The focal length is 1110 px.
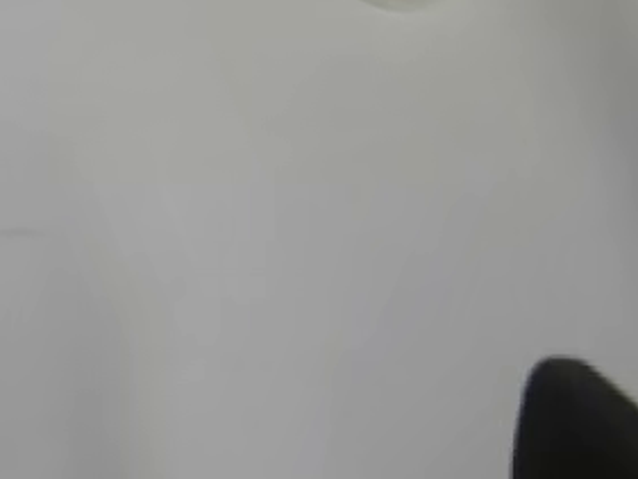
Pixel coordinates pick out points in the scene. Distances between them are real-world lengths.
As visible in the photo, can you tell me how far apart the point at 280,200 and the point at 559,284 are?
0.110m

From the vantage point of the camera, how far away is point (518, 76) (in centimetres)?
49.9

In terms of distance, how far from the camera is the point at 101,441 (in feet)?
1.229

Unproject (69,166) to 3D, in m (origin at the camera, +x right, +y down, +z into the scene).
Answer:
(-0.099, -0.028, 0.435)

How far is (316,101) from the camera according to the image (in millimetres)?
473

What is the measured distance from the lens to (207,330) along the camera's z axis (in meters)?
0.404

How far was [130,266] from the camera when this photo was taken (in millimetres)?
414

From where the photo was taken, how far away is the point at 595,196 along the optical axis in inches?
18.35

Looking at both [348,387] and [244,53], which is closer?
[348,387]

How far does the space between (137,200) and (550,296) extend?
0.525 feet

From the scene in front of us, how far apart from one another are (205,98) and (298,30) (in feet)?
0.197

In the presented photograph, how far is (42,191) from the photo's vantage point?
426 millimetres

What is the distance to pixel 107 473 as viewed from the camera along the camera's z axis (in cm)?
36.9

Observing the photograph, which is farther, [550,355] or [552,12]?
[552,12]

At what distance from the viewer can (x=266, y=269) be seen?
16.64 inches

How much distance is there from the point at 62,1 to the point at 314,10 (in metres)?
0.115

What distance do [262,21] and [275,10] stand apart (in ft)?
0.034

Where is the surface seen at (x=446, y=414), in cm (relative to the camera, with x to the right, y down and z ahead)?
(4.3, 5.9, 40.1)

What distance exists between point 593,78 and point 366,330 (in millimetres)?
173

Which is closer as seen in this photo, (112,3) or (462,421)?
(462,421)

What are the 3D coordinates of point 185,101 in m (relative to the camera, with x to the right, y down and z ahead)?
(-0.056, -0.058, 0.463)
